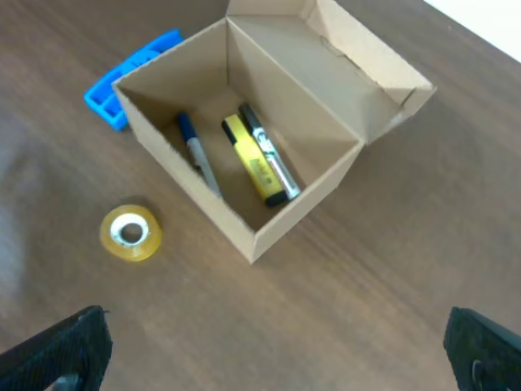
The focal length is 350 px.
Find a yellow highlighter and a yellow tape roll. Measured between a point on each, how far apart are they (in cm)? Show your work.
Yellow highlighter: at (270, 190), depth ≈ 38.8 cm
Yellow tape roll: at (129, 229), depth ≈ 36.9 cm
Gap in the image plane ≈ 15.2 cm
Depth gap = 38.8 - 36.9 = 1.9 cm
Straight-line distance = √(gap in the image plane² + depth gap²) = √(15.2² + 1.9²) = 15.3 cm
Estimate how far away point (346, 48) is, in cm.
43.6
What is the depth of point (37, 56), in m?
0.440
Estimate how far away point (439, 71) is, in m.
0.502
